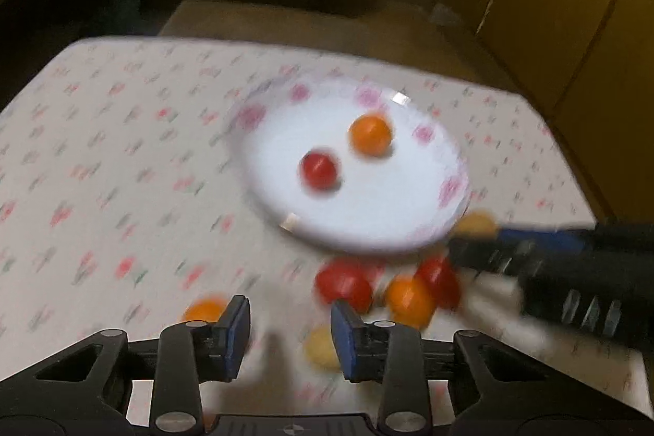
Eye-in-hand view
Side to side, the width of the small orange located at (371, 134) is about 35 millimetres.
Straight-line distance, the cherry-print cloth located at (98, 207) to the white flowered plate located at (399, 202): 220 millimetres.
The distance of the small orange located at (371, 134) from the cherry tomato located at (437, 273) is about 124 millimetres.
